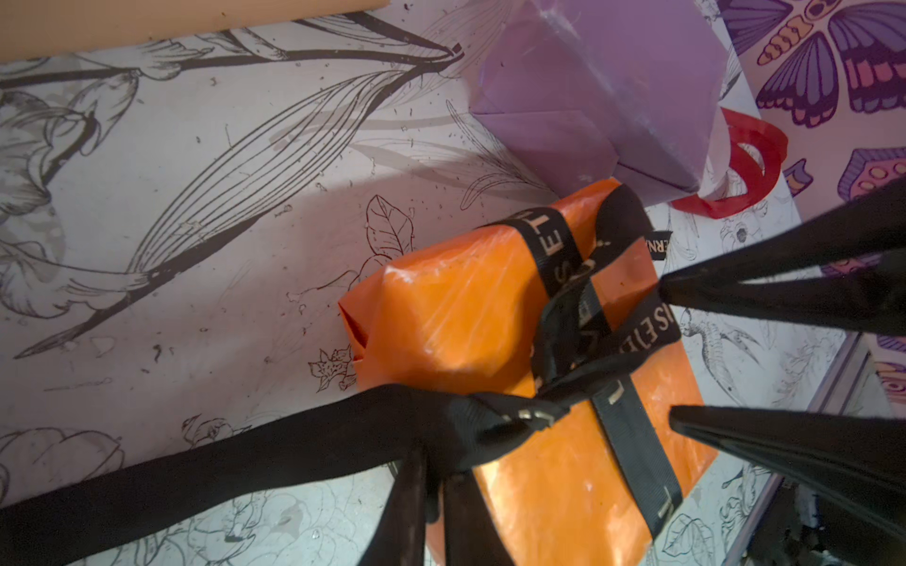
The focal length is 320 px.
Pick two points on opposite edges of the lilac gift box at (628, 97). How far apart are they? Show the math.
Actual size: about 15.4 cm
Edge pixels: (479, 82), (716, 107)
Apparent size = sqrt((716 - 479)^2 + (107 - 82)^2) = 238 px
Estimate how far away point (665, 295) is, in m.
0.127
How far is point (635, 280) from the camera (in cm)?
14.1
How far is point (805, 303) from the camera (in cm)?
11.5
